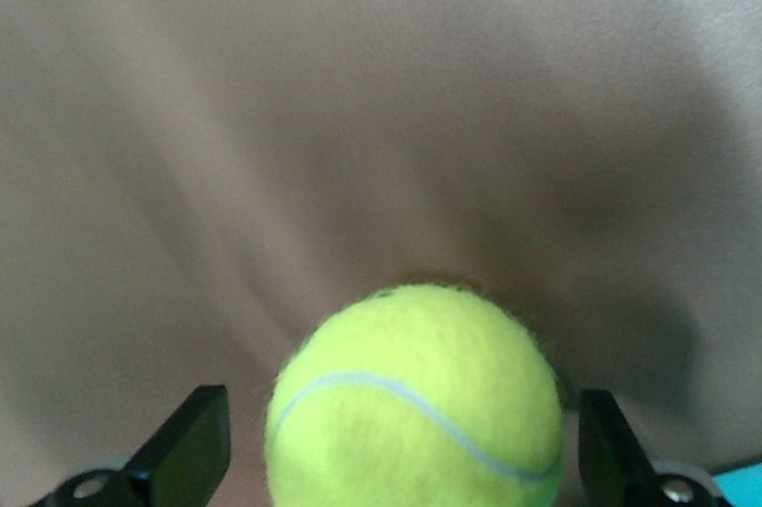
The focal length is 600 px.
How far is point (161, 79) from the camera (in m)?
0.16
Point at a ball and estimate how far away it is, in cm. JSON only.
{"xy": [412, 430], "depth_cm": 11.5}
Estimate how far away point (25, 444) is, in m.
0.21
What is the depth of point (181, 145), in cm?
16.4
